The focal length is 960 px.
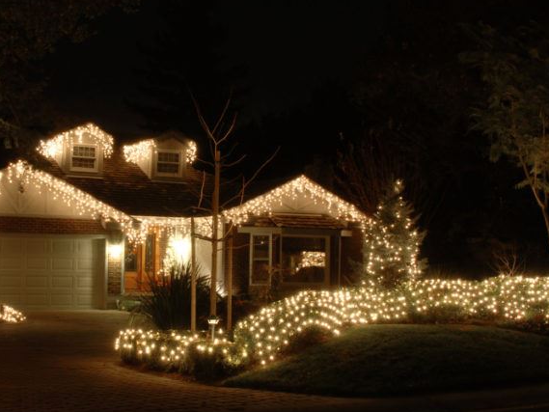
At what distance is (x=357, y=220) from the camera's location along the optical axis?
30565 mm

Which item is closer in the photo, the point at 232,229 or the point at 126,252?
the point at 232,229

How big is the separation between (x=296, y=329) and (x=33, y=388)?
444cm

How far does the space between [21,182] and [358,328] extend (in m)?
13.5

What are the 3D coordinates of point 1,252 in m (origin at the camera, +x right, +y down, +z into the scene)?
(-7.64, 1.30, 26.57)

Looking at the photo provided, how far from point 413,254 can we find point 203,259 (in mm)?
7793

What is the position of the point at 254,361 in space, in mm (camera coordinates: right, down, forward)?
(-302, 2293, 14306)

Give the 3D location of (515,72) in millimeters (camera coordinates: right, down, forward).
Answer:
(4426, -2455, 18134)

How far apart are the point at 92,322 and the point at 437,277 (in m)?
8.59

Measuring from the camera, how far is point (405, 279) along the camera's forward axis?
22.5m

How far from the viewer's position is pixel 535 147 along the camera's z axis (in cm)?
1836

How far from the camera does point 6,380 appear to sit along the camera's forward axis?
1318cm

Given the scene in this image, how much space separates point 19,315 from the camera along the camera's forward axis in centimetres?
2284

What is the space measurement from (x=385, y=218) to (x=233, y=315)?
6614 mm

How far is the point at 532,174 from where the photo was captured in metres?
20.0

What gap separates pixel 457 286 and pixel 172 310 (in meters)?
6.97

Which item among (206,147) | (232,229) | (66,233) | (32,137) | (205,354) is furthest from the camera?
(206,147)

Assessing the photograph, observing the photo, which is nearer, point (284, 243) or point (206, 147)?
point (284, 243)

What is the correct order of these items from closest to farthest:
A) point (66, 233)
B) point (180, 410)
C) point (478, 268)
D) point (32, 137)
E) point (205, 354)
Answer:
point (180, 410) → point (205, 354) → point (32, 137) → point (66, 233) → point (478, 268)

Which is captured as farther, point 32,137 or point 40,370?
point 32,137

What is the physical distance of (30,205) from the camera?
26.7m

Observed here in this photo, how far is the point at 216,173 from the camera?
1505 cm

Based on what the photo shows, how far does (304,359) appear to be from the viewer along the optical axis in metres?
14.0
